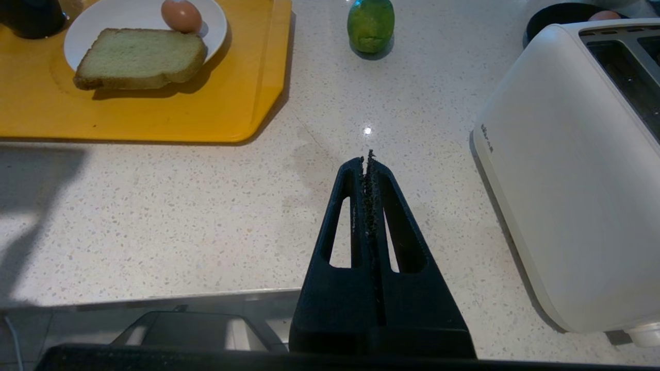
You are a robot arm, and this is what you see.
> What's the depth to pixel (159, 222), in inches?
13.5
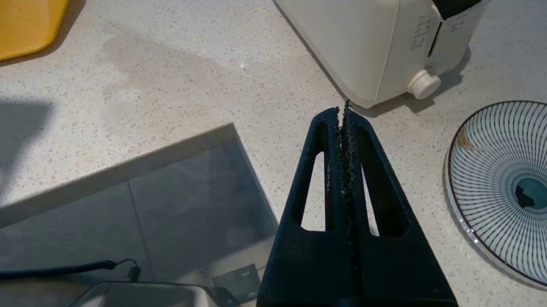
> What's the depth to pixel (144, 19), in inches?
18.2
